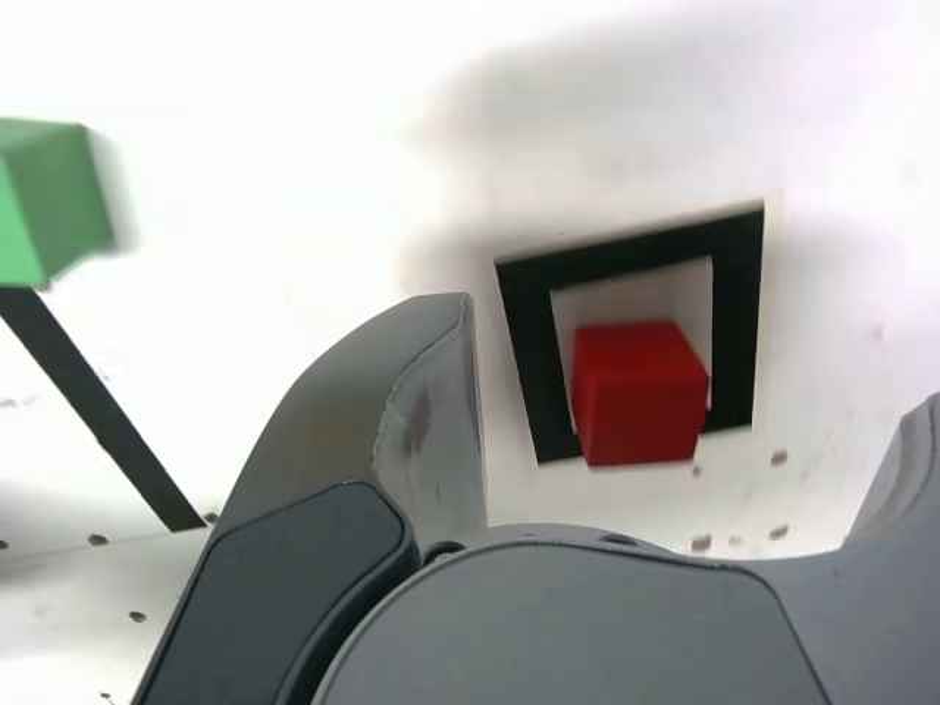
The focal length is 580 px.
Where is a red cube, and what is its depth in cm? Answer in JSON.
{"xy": [636, 391], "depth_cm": 20.2}
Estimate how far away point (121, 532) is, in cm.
28.9
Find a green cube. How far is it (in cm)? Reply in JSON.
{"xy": [52, 206], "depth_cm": 16.9}
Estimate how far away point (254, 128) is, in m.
0.18
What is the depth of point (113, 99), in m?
0.18
